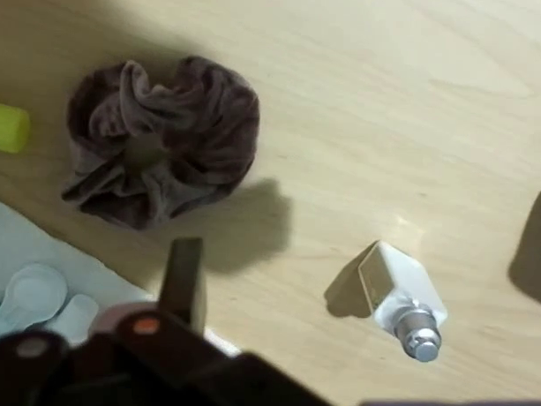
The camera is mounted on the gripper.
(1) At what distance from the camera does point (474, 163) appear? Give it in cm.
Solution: ~34.3 centimeters.
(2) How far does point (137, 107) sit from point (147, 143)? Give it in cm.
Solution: ~4.0 centimeters.
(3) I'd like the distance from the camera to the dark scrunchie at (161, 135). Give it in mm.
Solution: ~289 millimeters.
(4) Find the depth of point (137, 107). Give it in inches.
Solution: ~11.3 inches.
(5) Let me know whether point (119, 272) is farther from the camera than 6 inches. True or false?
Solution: True.
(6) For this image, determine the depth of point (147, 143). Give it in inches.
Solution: ~12.8 inches.
